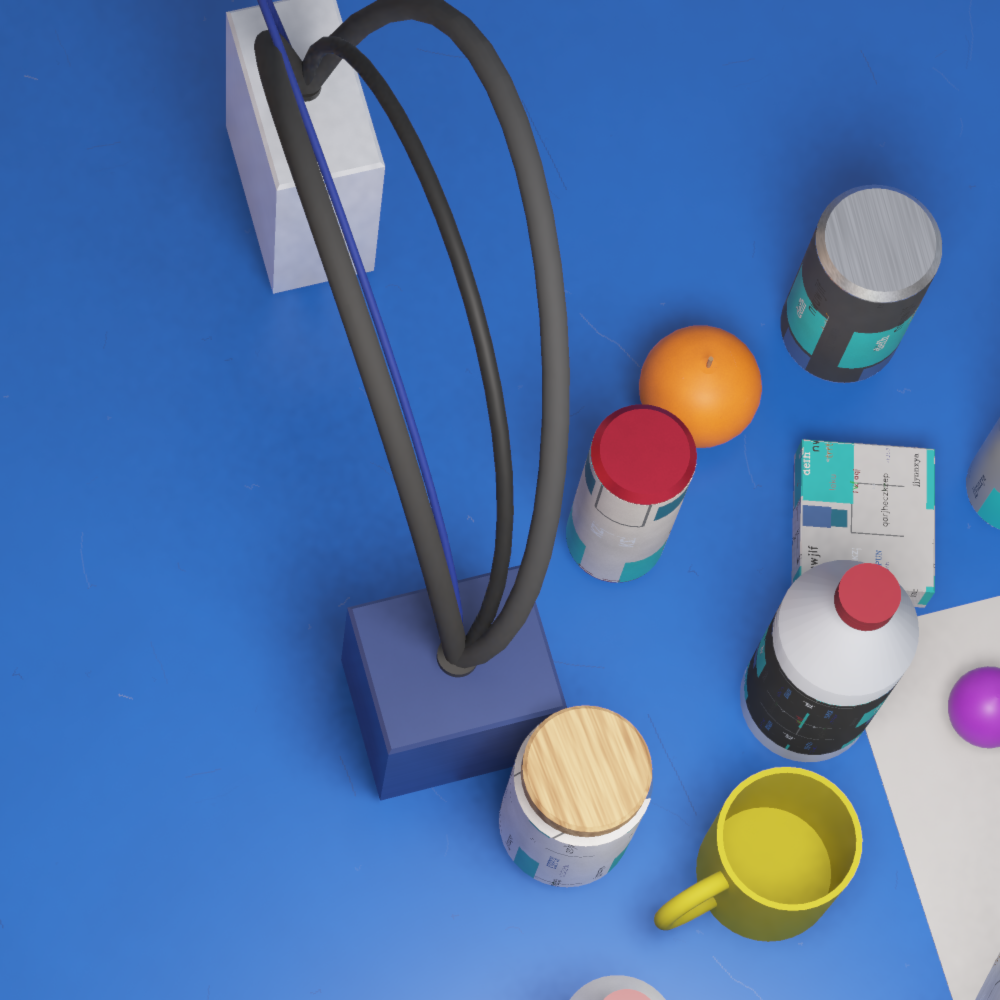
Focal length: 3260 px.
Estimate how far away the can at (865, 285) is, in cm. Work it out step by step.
Actual span ≈ 6.4 cm
Edge pixels: (803, 259), (917, 308)
Span in pixels = √((917 − 803)² + (308 − 259)²) = 124 px
Distance = focal length × actual span / span in pixels = 3260 × 6.4 / 124 = 168.3 cm
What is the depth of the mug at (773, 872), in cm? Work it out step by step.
Actual span ≈ 7.0 cm
Edge pixels: (708, 832), (828, 907)
Span in pixels = √((828 − 708)² + (907 − 832)²) = 142 px
Distance = focal length × actual span / span in pixels = 3260 × 7.0 / 142 = 160.7 cm
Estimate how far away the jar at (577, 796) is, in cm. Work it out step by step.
Actual span ≈ 6.7 cm
Edge pixels: (513, 767), (638, 824)
Span in pixels = √((638 − 513)² + (824 − 767)²) = 137 px
Distance = focal length × actual span / span in pixels = 3260 × 6.7 / 137 = 159.4 cm
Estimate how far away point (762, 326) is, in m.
1.785
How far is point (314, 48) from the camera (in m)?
1.581
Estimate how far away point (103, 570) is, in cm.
170.9
